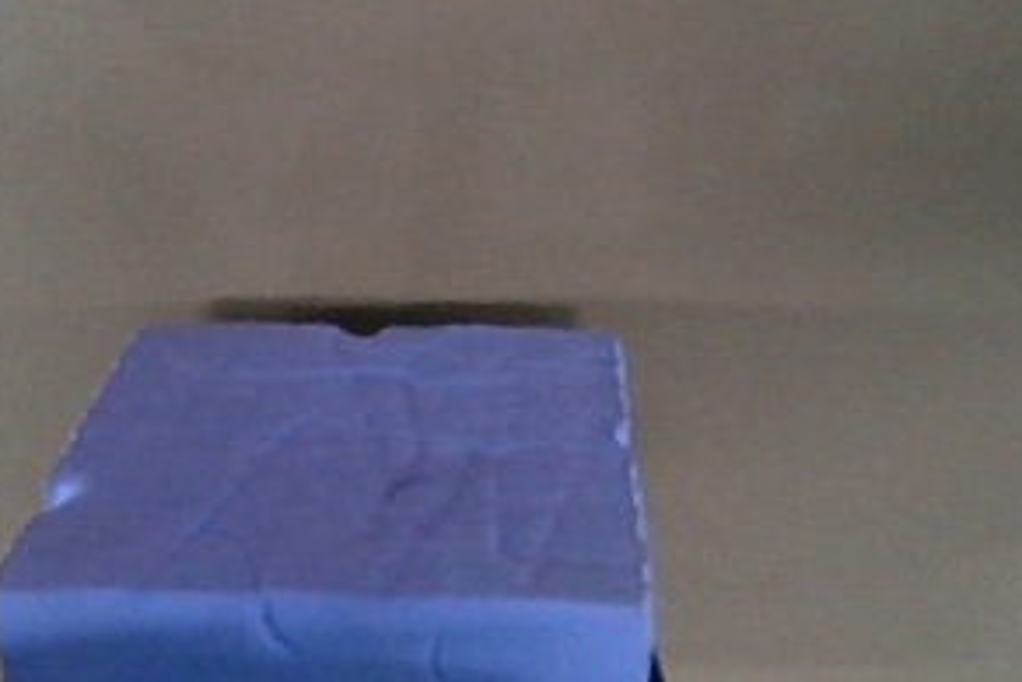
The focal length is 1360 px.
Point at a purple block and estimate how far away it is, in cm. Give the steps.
Pixel: (320, 610)
Edges: (5, 678), (646, 672)
Apparent size = sqrt((646 - 5)**2 + (678 - 672)**2) = 641 px
Physical size ~ 5.6 cm
Depth = focal length * physical size / apparent size = 1360 * 5.6 / 641 = 11.9 cm
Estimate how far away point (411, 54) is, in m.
0.16
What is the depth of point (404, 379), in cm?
15.0
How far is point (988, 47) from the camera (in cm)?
15.8
